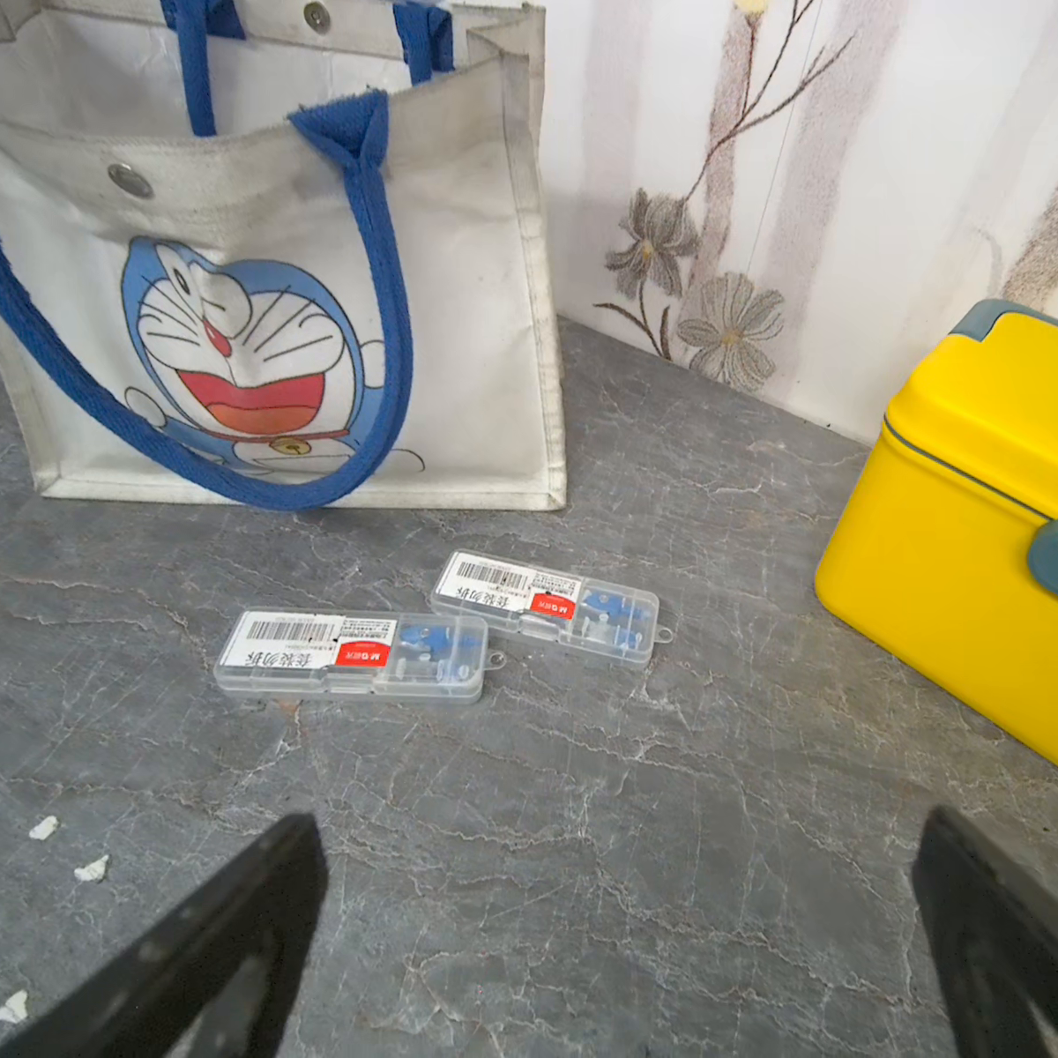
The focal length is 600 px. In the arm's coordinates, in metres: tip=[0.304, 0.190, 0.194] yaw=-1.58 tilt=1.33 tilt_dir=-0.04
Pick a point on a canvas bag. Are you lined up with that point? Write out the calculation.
Canvas bag: at (264, 275)
Going straight down, the gripper lands: below the picture
Error right in the picture ≈ -0.144 m
Error up in the picture ≈ 0.205 m
Picture right, in the arm's axes = (cos(yaw), sin(yaw)) = (cos(-1.58), sin(-1.58)) = (-0.009, -1.000)
Picture up, in the arm's axes = (-sin(yaw), cos(yaw)) = (1.000, -0.009)
Move = error right × picture right + error up × picture up = -0.144 × (-0.009, -1.000) + 0.205 × (1.000, -0.009) = (0.206, 0.142) m
New position = tip + move = (0.304, 0.190) + (0.206, 0.142) = (0.510, 0.332) m
Distance to move = √(0.206² + 0.142²) = 0.250 m
Lined up (within 0.02 m)? 0.250 ≥ 0.02, so no
